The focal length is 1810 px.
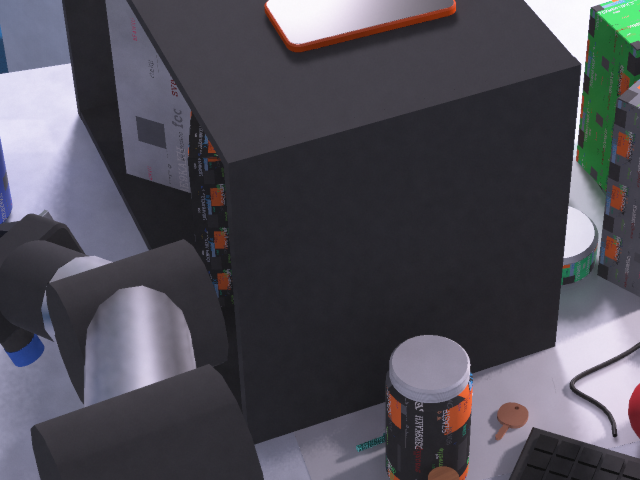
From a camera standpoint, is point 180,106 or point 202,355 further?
point 180,106

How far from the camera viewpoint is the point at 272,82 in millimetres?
1396

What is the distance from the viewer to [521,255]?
1518 millimetres

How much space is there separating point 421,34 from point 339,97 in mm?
103

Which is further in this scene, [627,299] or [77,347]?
[627,299]

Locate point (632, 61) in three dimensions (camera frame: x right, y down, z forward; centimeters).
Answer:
(28.3, -16.2, 164.0)

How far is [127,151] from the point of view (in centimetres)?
176.5

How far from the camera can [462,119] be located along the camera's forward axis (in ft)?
4.561

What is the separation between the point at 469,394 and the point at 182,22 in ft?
1.234

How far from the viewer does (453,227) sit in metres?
1.463

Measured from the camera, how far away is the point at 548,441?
151.0 centimetres

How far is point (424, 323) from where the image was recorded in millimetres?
1524

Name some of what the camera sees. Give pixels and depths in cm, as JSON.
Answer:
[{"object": "jar", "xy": [428, 408], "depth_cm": 141.3}]

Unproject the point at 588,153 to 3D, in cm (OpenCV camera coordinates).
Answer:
(26.3, -8.5, 177.4)

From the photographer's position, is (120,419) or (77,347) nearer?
(120,419)

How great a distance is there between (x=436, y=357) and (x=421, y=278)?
0.085m

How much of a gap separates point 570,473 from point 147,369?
0.528 meters

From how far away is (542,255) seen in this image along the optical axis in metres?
1.529
